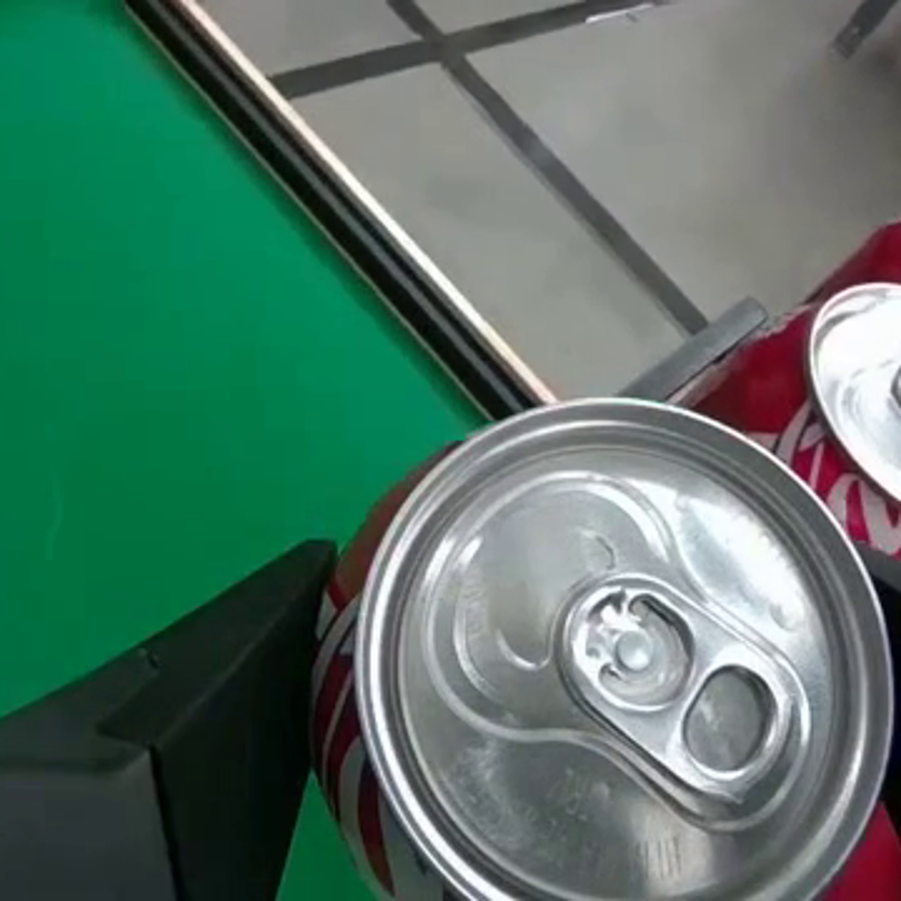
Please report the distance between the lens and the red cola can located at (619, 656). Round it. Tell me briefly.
8 cm.

